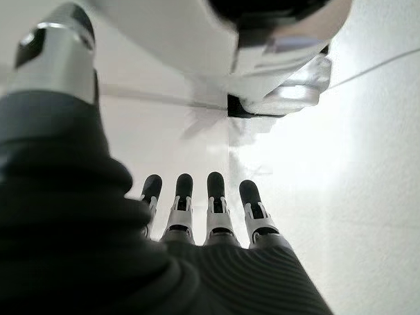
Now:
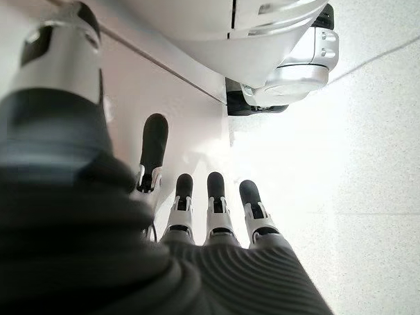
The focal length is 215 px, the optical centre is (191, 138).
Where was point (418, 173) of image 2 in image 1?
[416, 187]
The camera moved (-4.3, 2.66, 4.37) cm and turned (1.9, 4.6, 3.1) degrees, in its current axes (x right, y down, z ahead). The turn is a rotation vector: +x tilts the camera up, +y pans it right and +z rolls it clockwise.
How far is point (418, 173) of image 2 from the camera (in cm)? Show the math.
Match in image 1: (416, 187)
Lens distortion: too large to triangulate
Depth ~ 56.7 cm
